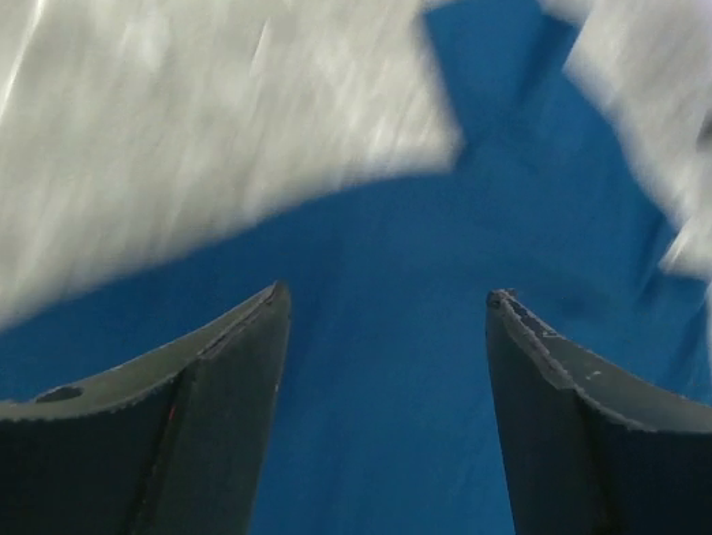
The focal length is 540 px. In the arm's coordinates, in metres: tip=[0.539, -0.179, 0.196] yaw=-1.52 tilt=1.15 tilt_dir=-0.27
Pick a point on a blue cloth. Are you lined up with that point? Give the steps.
Blue cloth: at (383, 471)
Where the gripper would land if lowered straight down: (213, 309)
Gap right in the picture ~ 0.116 m
Gap up in the picture ~ -0.101 m
Picture right, in the arm's axes = (cos(yaw), sin(yaw)) = (cos(-1.52), sin(-1.52)) = (0.051, -0.999)
Picture up, in the arm's axes = (-sin(yaw), cos(yaw)) = (0.999, 0.051)
Move = gap right * picture right + gap up * picture up = 0.116 * (0.051, -0.999) + (-0.101) * (0.999, 0.051) = (-0.095, -0.121) m
New position = tip + move = (0.539, -0.179) + (-0.095, -0.121) = (0.444, -0.300) m
Length of the move = sqrt((-0.095)**2 + (-0.121)**2) = 0.154 m
Lined up (within 0.02 m)? 0.154 >= 0.02, so no
